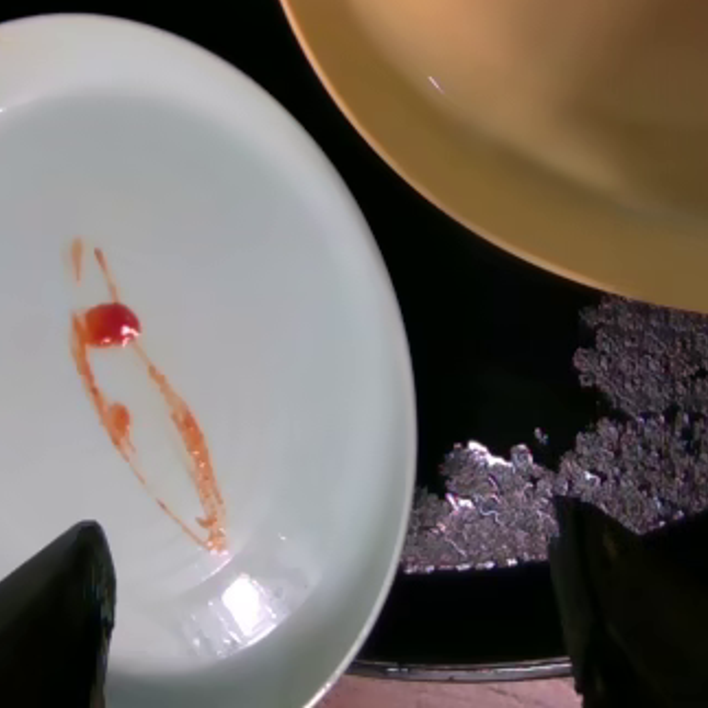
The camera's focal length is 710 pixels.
Query: Pushing the smeared blue plate located at [62, 314] from its left side in the image, would it travel toward the edge or the middle of the photo?
Result: the middle
Query: Which vertical rule-of-thirds line is the round tray located at [476, 367] nearer to: left or right?
Result: right
